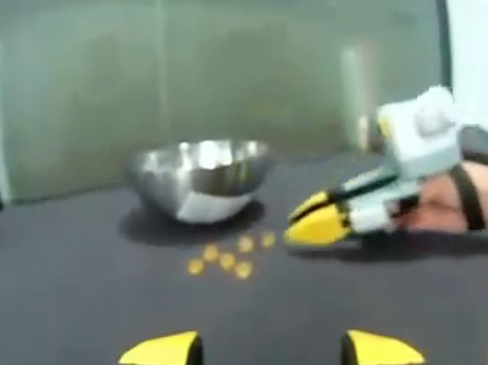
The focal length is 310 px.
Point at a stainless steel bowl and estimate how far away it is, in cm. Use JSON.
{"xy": [202, 181], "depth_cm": 32.5}
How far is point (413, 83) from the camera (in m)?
1.218
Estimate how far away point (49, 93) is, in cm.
54.1
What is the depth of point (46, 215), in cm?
45.1
